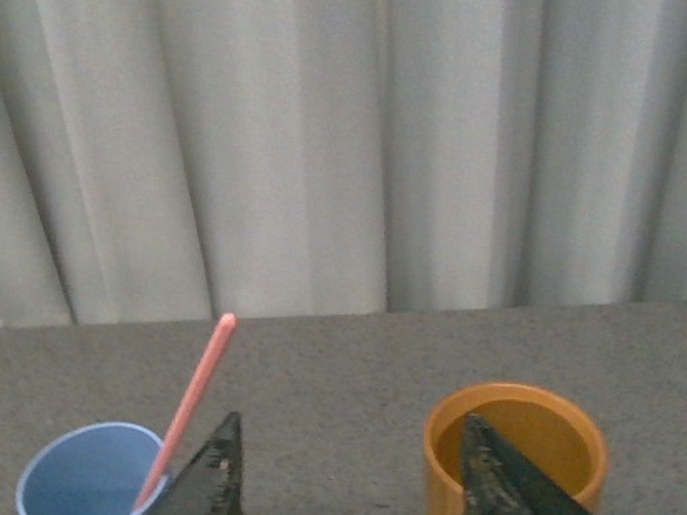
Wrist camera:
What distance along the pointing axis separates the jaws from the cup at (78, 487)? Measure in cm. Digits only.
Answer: 19.2
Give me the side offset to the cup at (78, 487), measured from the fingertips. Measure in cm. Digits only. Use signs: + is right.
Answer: -12.7
